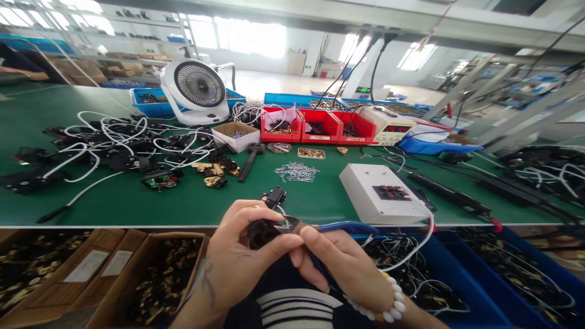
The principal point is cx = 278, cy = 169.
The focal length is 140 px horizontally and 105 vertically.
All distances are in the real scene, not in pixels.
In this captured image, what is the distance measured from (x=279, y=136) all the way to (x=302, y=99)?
0.74 meters

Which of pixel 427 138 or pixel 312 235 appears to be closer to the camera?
pixel 312 235

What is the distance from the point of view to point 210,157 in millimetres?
437

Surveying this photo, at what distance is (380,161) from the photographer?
560mm

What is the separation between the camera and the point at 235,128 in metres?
0.61

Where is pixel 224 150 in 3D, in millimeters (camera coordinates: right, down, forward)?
(-186, -89, 502)

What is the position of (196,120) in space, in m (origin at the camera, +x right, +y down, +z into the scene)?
(-0.378, -0.299, 0.661)

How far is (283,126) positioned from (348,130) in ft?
1.09

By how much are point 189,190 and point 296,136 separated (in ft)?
1.48

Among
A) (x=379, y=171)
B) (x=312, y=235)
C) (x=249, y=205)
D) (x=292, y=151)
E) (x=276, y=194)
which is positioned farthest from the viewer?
(x=292, y=151)

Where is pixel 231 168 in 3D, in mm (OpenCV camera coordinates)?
(-133, -7, 410)

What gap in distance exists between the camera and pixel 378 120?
60.8cm

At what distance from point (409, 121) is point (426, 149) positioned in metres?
0.18

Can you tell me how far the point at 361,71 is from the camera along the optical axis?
326.9 cm

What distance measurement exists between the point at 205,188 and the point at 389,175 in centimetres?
50.5

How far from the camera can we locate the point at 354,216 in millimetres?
360

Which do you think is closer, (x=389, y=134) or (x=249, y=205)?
(x=249, y=205)

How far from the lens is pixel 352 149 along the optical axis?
0.64 meters

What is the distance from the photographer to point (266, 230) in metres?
0.14

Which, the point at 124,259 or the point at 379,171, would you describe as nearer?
the point at 379,171

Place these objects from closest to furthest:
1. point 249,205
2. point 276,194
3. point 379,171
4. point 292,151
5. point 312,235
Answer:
point 312,235 → point 249,205 → point 276,194 → point 379,171 → point 292,151

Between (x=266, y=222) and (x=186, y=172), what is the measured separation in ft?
1.21

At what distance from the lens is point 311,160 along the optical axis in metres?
0.54
